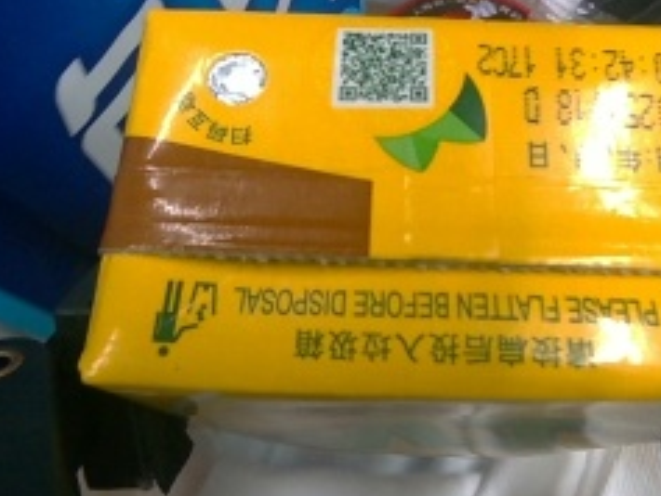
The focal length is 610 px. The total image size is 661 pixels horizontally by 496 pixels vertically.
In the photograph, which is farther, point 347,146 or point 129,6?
point 129,6

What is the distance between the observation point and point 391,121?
0.071 meters

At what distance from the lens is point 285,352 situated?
0.064 meters

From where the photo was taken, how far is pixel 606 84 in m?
0.071

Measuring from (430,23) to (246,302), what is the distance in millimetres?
42

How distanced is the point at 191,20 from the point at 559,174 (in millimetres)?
49

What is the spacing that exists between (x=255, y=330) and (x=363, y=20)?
0.134 ft

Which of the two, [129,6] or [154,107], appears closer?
[154,107]

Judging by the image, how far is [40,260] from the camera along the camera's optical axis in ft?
0.376

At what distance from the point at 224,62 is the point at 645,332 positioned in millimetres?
57

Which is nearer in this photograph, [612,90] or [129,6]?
[612,90]

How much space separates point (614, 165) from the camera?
0.068 metres

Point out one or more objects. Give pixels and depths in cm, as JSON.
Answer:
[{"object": "yellow carton", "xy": [447, 213], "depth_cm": 6.7}]

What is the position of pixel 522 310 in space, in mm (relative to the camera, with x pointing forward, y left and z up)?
(64, -20, -7)

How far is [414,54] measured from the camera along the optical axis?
0.074m

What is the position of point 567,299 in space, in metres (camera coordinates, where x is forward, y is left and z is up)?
(0.064, -0.025, -0.005)

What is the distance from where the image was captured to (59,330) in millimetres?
77

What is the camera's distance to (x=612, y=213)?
0.066 meters
